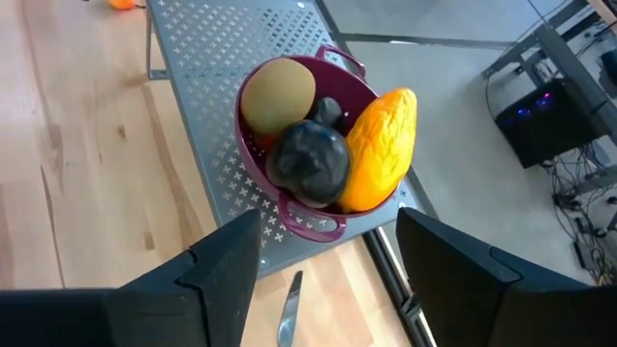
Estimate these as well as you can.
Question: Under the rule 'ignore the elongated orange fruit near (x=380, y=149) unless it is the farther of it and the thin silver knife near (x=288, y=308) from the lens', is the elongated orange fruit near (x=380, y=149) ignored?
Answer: yes

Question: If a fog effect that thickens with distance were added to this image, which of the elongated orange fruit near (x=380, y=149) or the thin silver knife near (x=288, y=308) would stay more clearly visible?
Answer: the elongated orange fruit

